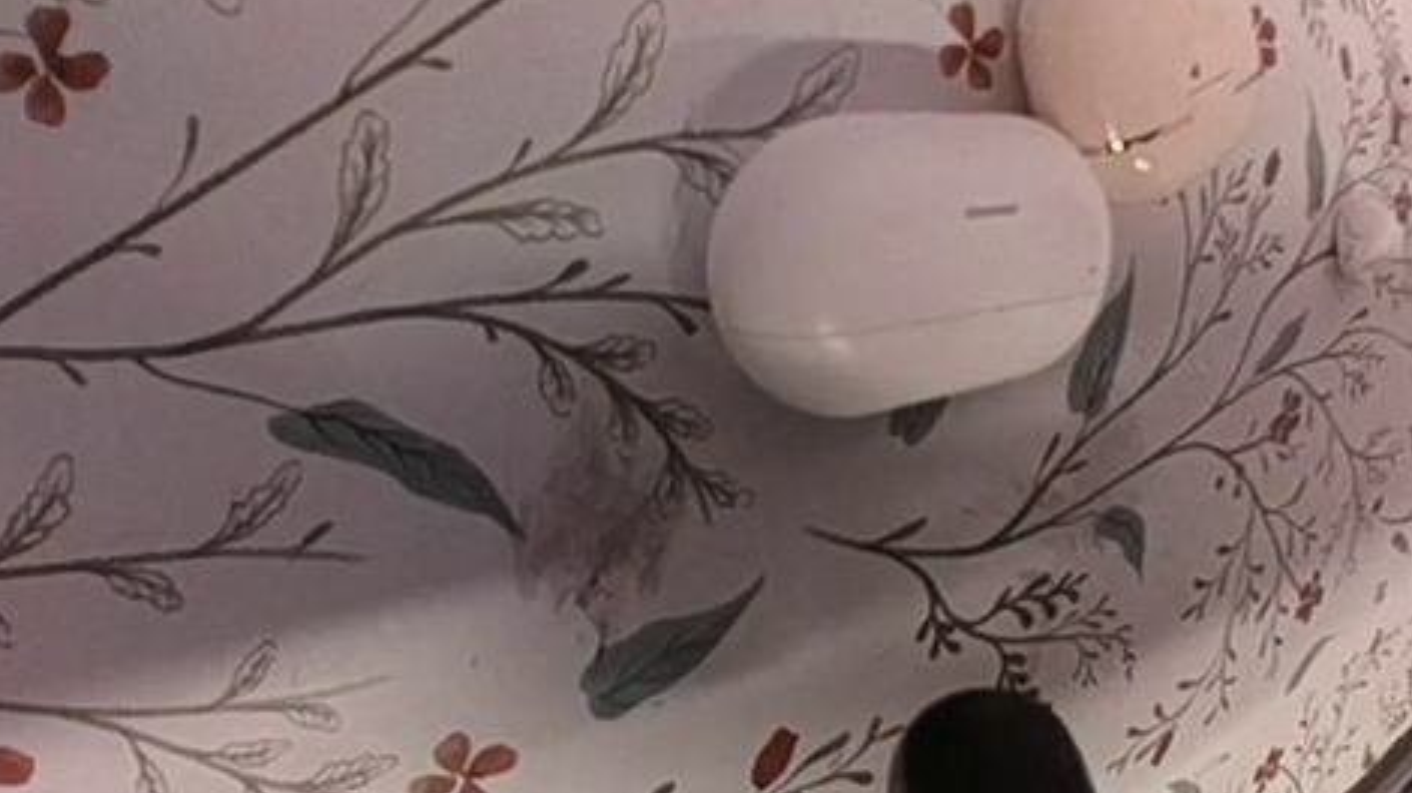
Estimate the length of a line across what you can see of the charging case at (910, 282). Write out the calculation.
True size ~ 3.8 cm
Edges: (910, 115), (910, 404)
Size in pixels = 404 - 115 = 289 px
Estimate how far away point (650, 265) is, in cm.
13.0
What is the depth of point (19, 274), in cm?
8.6
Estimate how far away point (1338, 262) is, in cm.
24.2
